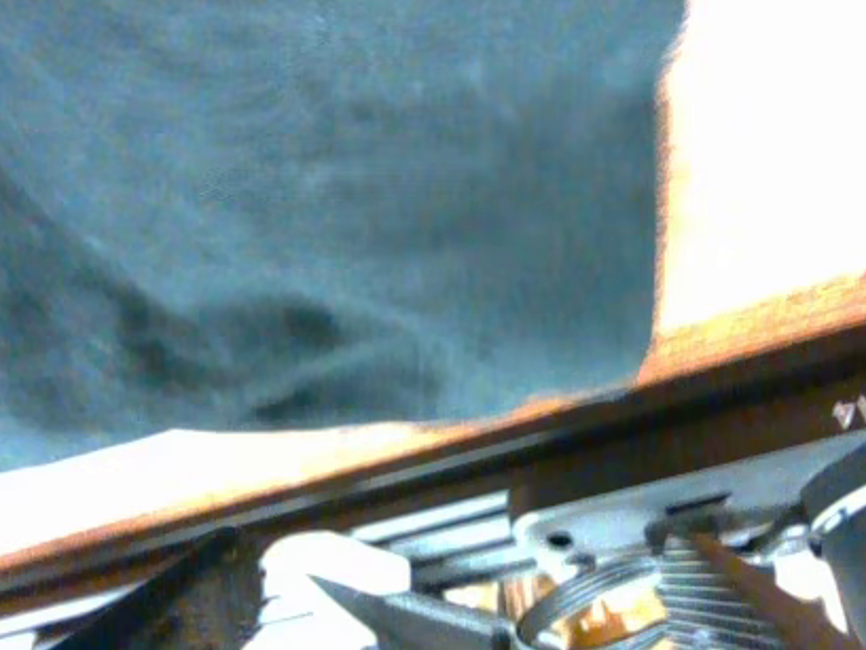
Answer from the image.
[request] Is the black fabric at (223, 174) left or right of the robot hand?
[reply] Left
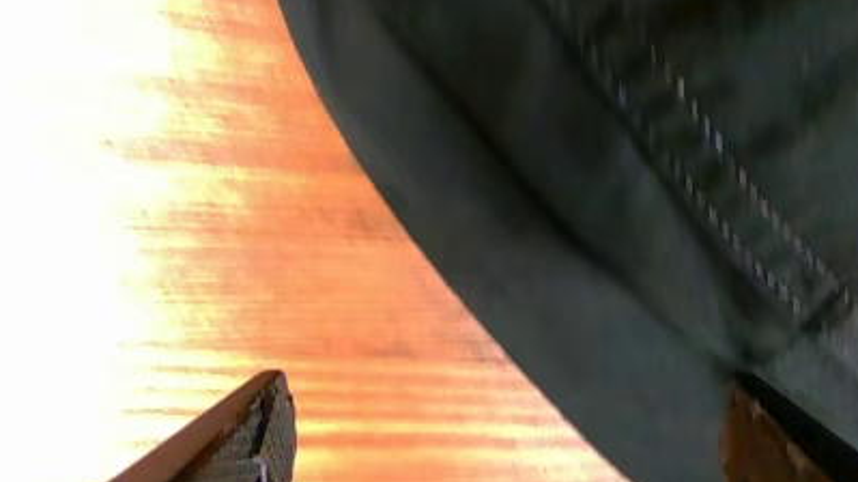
[request] Is the black fabric at (742, 26) left or right of the robot hand?
[reply] Right
